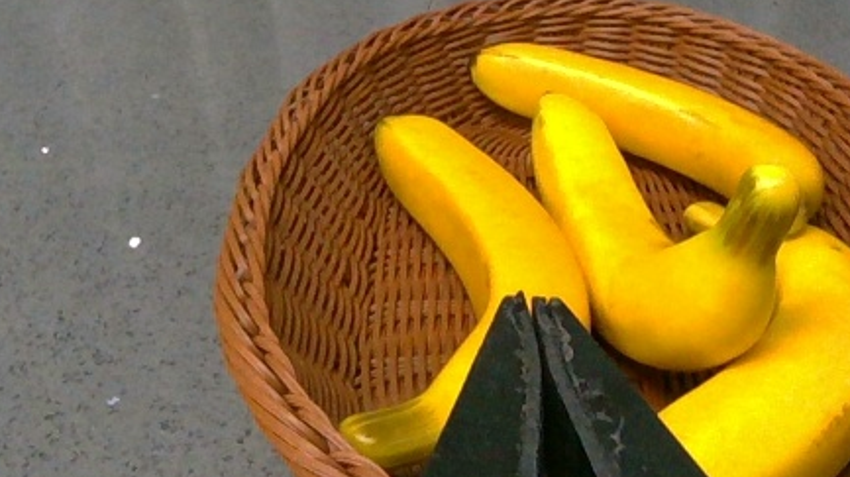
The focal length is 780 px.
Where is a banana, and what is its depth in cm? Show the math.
Position in the image: (664, 120)
Edge pixels: (482, 50), (823, 187)
Size in pixels = sqrt((823 - 482)^2 + (187 - 50)^2) = 367 px
True size ≈ 17.4 cm
Distance = focal length * true size / size in pixels = 780 * 17.4 / 367 = 37.0 cm
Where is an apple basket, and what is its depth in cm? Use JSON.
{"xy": [342, 307], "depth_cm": 28.9}
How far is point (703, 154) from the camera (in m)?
0.346
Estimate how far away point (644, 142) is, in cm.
36.9
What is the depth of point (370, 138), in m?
0.372
